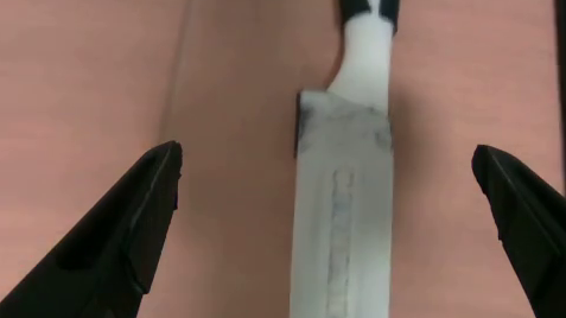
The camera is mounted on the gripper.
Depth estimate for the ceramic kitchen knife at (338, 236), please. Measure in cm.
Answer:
16
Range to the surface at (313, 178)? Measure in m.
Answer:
0.16
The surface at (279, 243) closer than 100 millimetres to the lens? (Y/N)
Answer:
N
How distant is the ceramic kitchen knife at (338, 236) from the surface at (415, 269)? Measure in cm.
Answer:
4
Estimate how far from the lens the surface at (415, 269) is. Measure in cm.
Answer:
17
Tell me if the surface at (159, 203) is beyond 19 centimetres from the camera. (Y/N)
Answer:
N
